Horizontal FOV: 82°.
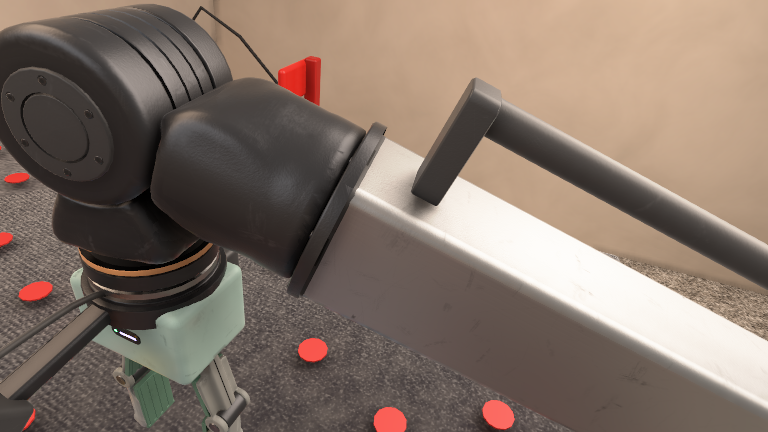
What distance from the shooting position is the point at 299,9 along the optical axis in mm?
2362

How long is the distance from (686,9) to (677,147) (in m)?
0.611

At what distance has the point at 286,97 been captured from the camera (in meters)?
0.177

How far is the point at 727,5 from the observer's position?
5.932 feet

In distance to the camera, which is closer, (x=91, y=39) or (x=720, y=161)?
(x=91, y=39)

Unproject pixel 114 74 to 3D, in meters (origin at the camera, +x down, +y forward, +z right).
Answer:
(-0.047, 0.148, -0.090)

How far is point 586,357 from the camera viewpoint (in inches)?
6.79

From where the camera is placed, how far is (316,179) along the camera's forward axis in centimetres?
16.0

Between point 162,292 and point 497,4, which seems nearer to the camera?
point 162,292

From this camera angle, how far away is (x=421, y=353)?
0.190m

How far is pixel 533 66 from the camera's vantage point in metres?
2.143

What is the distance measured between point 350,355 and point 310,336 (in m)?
0.087

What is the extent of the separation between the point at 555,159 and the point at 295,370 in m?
0.717

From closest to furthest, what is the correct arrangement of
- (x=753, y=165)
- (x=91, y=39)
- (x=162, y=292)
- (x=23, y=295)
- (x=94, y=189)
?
(x=91, y=39), (x=94, y=189), (x=162, y=292), (x=23, y=295), (x=753, y=165)

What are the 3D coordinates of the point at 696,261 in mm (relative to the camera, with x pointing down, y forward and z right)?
(240, 2359, 1652)

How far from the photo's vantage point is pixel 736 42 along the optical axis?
6.093 ft

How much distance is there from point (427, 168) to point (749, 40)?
7.713ft

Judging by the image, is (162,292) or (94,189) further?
(162,292)

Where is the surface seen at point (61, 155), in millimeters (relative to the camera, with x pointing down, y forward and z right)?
(-22, 165, -119)

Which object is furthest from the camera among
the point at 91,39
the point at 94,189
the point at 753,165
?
the point at 753,165

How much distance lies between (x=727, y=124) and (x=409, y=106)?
1.482 metres

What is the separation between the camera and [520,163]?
2.397m

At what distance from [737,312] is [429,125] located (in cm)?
178.9
